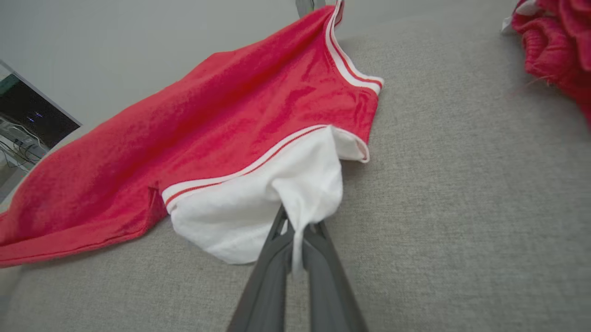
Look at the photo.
When you look at this picture and think about how far things are from the camera, which would you say is nearer, pixel (140,62) or pixel (494,145)?
A. pixel (140,62)
B. pixel (494,145)
Answer: B
Report the point-to-point distance between pixel (304,178) and pixel (404,295).
A. 0.115 m
B. 0.040 m
C. 0.068 m
D. 0.023 m
Answer: C
How far off is pixel (445,225) from whoever took this picture?
A. 0.036 m
B. 0.063 m
C. 0.108 m
Answer: C
Which of the two, pixel (112,207) or pixel (404,295), is further from the camera?
A. pixel (112,207)
B. pixel (404,295)
Answer: A
Camera distance of pixel (424,110)?
A. 0.157 m
B. 0.088 m
C. 0.028 m
D. 0.050 m
Answer: A
Can you estimate how far pixel (140,62) is from pixel (445,225)?
A. 0.862 m
B. 1.477 m
C. 2.532 m
Answer: A
How far into the scene is pixel (304,178), counting from the camera?
A. 0.097 m
B. 0.052 m
Answer: A
